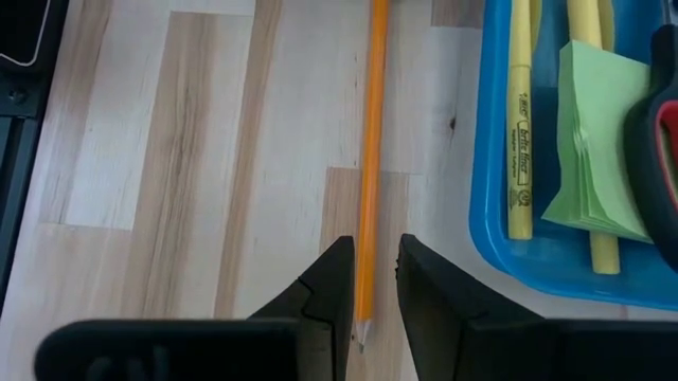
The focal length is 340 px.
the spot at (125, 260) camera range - 154 millimetres
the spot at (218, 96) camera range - 164 millimetres
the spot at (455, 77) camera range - 160 millimetres
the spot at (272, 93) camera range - 163 millimetres
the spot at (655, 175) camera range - 118 millimetres
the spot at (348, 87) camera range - 162 millimetres
